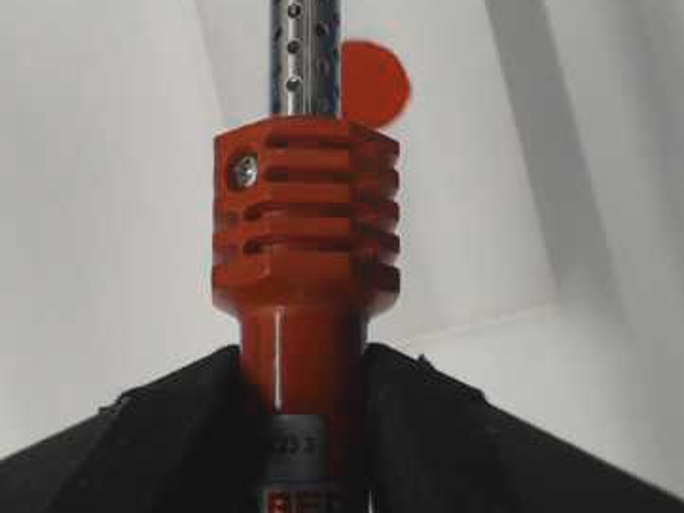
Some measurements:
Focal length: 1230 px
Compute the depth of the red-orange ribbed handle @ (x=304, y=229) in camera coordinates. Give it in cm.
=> roughly 15.0 centimetres
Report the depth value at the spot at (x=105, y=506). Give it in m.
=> roughly 0.090 metres
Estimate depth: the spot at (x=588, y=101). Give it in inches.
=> roughly 10.0 inches
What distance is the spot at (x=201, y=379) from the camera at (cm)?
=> roughly 13.4 centimetres
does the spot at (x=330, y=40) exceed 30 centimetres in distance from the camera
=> no
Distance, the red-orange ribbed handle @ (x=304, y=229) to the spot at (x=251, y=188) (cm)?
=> roughly 0.9 centimetres
